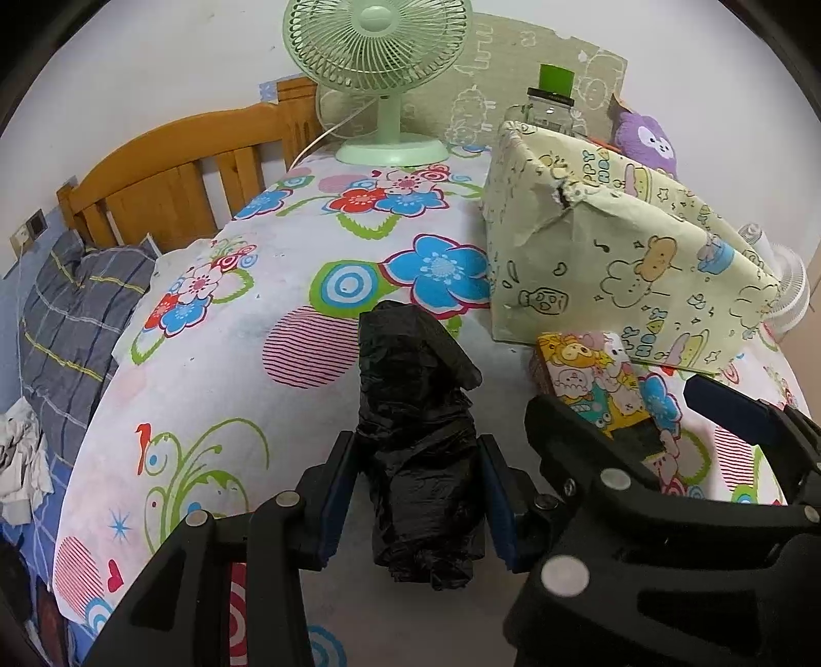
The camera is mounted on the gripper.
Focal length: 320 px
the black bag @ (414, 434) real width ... 4.0 cm.
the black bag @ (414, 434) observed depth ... 10.0 cm.
